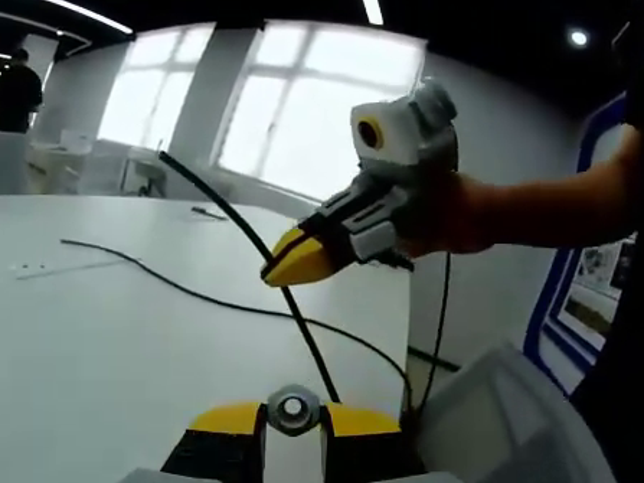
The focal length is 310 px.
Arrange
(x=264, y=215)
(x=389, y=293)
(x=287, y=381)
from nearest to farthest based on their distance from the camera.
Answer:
(x=287, y=381) → (x=389, y=293) → (x=264, y=215)

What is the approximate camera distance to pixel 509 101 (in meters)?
2.004

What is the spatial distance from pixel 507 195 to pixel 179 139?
11.860ft

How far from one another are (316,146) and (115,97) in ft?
11.337

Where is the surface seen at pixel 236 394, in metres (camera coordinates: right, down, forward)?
(-0.095, 0.174, 0.308)

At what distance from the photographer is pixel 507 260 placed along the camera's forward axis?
209.8 cm

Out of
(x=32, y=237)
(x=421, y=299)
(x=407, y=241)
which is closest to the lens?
(x=407, y=241)

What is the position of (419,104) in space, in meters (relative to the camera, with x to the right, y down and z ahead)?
(0.073, -0.101, 0.200)

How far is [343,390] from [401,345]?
0.864ft

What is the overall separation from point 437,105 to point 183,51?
4190 millimetres

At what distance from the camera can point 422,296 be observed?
93.65 inches

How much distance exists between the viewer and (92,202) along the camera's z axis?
0.861m

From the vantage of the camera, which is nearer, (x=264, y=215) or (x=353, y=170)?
(x=264, y=215)

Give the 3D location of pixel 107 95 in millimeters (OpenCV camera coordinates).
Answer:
(-3256, -2398, 3510)

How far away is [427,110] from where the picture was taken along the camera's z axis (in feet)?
0.650

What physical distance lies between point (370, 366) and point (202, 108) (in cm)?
338.5

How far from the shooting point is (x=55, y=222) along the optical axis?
1.824ft

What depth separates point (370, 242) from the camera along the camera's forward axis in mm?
210

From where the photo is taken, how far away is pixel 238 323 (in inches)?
18.66

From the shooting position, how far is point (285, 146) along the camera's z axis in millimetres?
2769

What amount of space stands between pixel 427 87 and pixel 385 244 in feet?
0.400

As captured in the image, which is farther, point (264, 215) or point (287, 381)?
point (264, 215)

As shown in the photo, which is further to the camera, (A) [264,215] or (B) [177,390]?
(A) [264,215]
